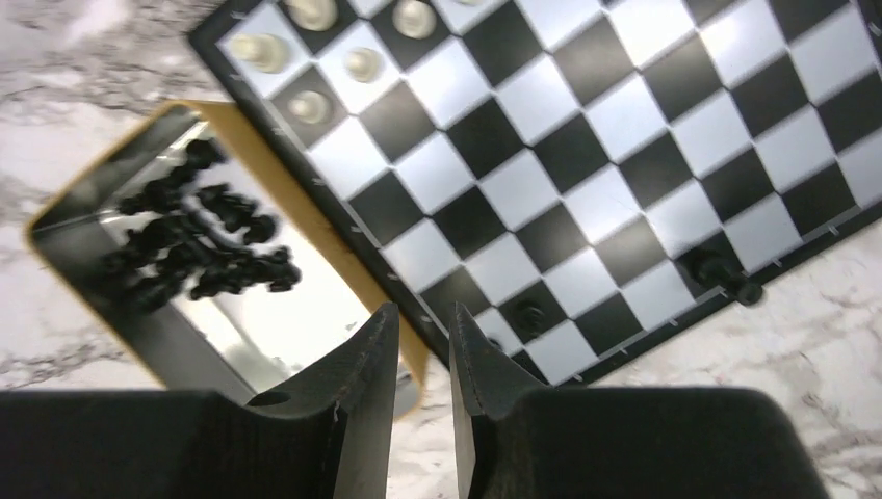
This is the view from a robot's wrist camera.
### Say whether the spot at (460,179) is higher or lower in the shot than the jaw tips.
Higher.

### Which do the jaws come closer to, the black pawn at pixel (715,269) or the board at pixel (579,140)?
The board.

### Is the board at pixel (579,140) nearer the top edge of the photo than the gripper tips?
Yes.

